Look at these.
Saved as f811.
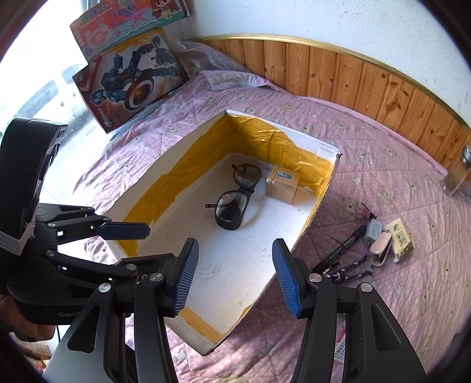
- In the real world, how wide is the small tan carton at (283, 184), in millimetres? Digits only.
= 54
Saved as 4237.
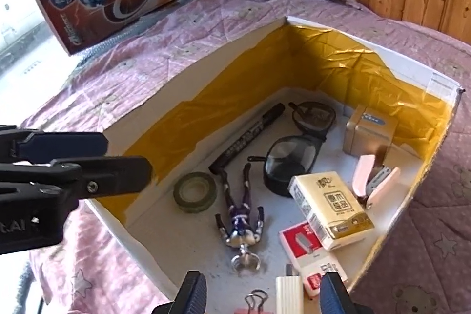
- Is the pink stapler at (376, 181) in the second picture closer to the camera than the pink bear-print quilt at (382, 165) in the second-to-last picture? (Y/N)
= Y
